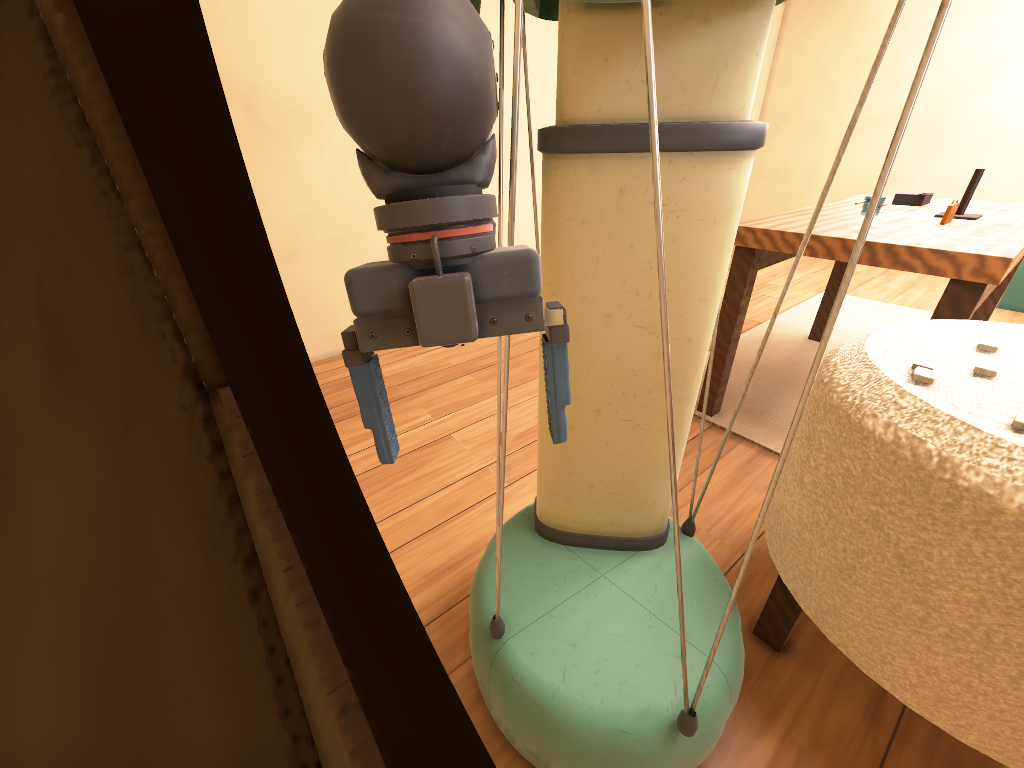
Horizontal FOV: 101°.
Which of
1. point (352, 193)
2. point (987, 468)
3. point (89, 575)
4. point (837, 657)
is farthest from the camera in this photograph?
point (352, 193)

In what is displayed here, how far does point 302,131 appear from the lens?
5.791ft

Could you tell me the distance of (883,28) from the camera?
3073 millimetres

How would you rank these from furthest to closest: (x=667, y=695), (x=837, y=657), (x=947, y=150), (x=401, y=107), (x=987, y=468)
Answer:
(x=947, y=150) > (x=837, y=657) > (x=667, y=695) > (x=987, y=468) > (x=401, y=107)

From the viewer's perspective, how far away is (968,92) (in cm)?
286.2

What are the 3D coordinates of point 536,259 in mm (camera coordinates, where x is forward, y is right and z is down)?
(234, 14, -70)

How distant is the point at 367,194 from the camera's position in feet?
6.617

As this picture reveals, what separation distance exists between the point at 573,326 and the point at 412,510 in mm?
872

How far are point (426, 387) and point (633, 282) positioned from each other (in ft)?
4.719

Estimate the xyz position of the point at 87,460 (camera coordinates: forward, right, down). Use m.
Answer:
(0.270, -0.273, 0.049)

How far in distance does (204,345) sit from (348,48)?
6.850 ft

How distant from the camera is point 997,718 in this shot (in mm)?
540

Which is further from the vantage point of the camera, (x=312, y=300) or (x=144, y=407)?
(x=312, y=300)

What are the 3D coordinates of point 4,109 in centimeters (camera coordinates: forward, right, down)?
(41.6, -50.4, -27.2)

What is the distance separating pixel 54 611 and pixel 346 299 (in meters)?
2.142

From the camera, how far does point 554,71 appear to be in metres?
2.386

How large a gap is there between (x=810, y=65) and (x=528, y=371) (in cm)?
377.8

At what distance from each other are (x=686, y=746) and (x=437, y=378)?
1.588 m

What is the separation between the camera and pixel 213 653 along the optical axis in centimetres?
37.2

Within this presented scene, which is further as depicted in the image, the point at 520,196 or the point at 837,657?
the point at 520,196

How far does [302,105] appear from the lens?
173.2 centimetres

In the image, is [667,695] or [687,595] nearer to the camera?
[667,695]

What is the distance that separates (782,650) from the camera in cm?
89.7
